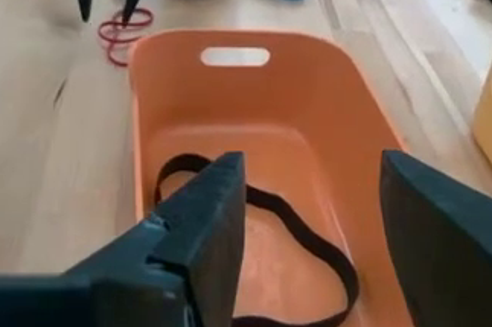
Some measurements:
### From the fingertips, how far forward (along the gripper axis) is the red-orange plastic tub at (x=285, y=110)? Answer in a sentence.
The forward offset of the red-orange plastic tub from the gripper's fingertips along the gripper's pointing direction is 0.241 metres.

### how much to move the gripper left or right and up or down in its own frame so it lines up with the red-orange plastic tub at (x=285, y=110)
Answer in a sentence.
Move the gripper 0.008 metres to the right and 0.084 metres down.

